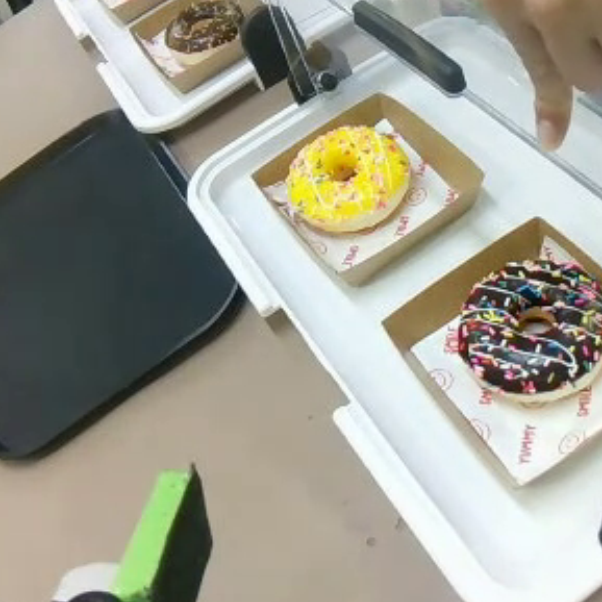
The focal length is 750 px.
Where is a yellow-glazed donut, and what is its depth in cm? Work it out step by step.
Position in the image: (348, 178)
Edges: (288, 180), (409, 180)
Size in the image = 409 - 288 = 121 px
Physical size ≈ 9.3 cm
Distance = focal length * physical size / size in the image = 750 * 9.3 / 121 = 57.6 cm
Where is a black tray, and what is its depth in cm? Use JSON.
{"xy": [86, 282], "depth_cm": 61.6}
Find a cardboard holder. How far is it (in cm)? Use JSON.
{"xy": [378, 109], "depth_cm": 61.3}
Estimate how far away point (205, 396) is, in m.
0.513
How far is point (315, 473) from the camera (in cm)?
45.6
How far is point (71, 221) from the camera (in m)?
0.670
